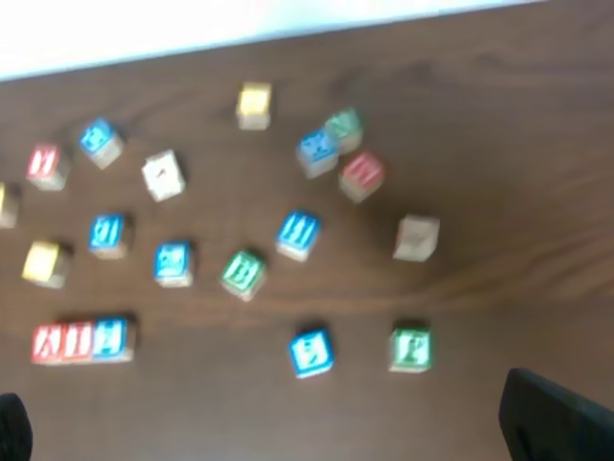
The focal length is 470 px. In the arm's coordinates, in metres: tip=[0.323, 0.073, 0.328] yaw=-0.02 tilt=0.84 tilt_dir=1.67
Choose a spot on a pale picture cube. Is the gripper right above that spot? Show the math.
Pale picture cube: at (419, 229)
Where the gripper would land: (302, 444)
Error right in the image ≈ 0.115 m
Error up in the image ≈ 0.184 m
Image right, in the arm's axes = (cos(yaw), sin(yaw)) = (cos(-0.02), sin(-0.02)) = (1.000, -0.020)
Image up, in the arm's axes = (-sin(yaw), cos(yaw)) = (0.020, 1.000)
Move = error right · image right + error up · image up = 0.115 · (1.000, -0.020) + 0.184 · (0.020, 1.000) = (0.119, 0.182) m
Target = tip + move = (0.323, 0.073) + (0.119, 0.182) = (0.442, 0.255) m
Distance to move = √(0.119² + 0.182²) = 0.217 m
Lined up (within 0.02 m)? 0.217 ≥ 0.02, so no
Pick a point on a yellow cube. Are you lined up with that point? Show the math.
Yellow cube: at (47, 259)
Where the gripper would land: (302, 444)
Error right in the image ≈ -0.246 m
Error up in the image ≈ 0.171 m
Image right, in the arm's axes = (cos(yaw), sin(yaw)) = (cos(-0.02), sin(-0.02)) = (1.000, -0.020)
Image up, in the arm's axes = (-sin(yaw), cos(yaw)) = (0.020, 1.000)
Move = error right · image right + error up · image up = -0.246 · (1.000, -0.020) + 0.171 · (0.020, 1.000) = (-0.243, 0.176) m
Target = tip + move = (0.323, 0.073) + (-0.243, 0.176) = (0.080, 0.249) m
Distance to move = √((-0.243)² + 0.176²) = 0.300 m
Lined up (within 0.02 m)? 0.300 ≥ 0.02, so no
